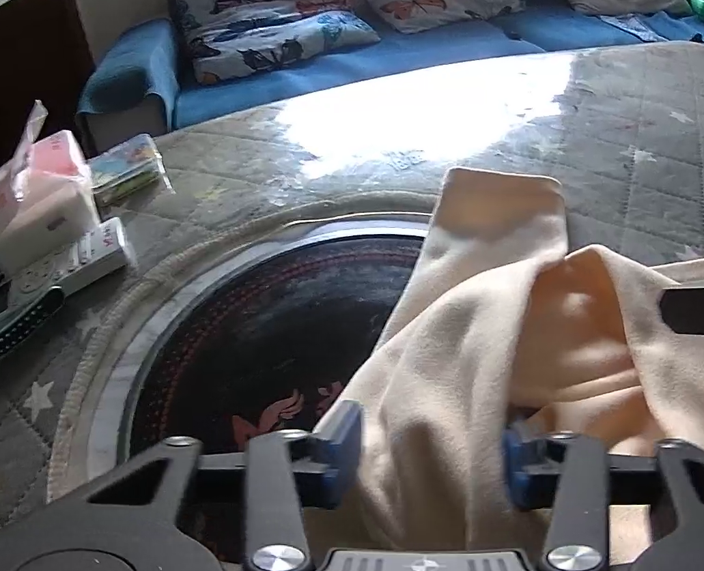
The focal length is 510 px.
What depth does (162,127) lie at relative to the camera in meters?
1.16

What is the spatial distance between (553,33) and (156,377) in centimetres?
172.6

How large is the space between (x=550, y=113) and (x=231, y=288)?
0.30 metres

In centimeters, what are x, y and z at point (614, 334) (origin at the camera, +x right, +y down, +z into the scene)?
(11.9, 2.3, 21.1)

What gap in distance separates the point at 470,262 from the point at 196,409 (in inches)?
6.45

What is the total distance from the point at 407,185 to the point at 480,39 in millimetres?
1396

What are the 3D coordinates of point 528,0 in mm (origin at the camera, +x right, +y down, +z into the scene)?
(681, -1182, 1758)

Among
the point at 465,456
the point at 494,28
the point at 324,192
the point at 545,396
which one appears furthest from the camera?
the point at 494,28

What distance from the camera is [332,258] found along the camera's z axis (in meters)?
0.30

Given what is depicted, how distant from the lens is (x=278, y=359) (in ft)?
0.84

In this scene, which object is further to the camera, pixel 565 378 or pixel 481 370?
pixel 565 378

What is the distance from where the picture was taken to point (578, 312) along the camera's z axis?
22.0 cm

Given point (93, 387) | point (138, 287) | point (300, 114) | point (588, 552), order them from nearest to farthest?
point (588, 552), point (93, 387), point (138, 287), point (300, 114)

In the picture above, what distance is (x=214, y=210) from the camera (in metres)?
0.36

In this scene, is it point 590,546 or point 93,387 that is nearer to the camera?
point 590,546

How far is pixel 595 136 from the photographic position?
1.180 feet

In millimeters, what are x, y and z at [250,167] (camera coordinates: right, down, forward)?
(-82, -93, 392)

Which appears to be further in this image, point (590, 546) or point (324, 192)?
point (324, 192)

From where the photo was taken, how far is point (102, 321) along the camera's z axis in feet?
0.95

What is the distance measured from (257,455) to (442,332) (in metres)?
0.10

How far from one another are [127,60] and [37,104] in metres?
1.02

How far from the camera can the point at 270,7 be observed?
5.053ft

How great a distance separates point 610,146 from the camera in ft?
1.14
